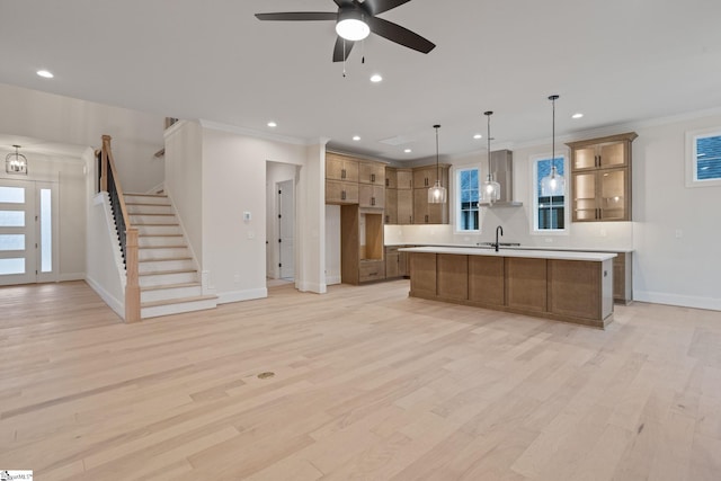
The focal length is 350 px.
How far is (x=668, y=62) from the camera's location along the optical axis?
150 inches

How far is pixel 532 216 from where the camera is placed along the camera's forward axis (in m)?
7.29

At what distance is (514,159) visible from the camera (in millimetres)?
7473

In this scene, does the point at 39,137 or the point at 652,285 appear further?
the point at 39,137

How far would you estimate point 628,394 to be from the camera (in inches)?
104

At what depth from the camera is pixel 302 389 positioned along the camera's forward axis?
2.78m

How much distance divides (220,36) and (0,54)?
2366 mm

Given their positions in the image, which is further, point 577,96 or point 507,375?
point 577,96

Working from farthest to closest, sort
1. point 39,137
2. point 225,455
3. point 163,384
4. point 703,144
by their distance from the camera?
point 39,137 → point 703,144 → point 163,384 → point 225,455

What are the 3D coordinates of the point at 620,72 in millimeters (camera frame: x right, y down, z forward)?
(3030, -1959, 4059)

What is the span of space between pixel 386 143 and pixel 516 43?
426 centimetres

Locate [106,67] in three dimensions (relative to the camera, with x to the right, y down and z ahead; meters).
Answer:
(-2.79, -1.91, 3.83)

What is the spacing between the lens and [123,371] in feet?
10.4

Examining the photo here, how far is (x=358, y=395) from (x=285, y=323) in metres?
2.27

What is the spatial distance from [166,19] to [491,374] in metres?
4.16

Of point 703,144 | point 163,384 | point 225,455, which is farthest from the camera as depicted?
point 703,144

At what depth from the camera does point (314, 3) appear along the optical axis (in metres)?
2.82

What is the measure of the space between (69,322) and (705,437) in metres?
6.65

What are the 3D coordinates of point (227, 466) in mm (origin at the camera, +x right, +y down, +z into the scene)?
(-717, 1216, 1867)

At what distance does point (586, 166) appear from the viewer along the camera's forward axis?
20.7ft

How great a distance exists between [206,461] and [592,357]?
11.4ft

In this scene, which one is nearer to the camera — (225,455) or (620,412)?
(225,455)

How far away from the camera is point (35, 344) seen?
3.90 meters
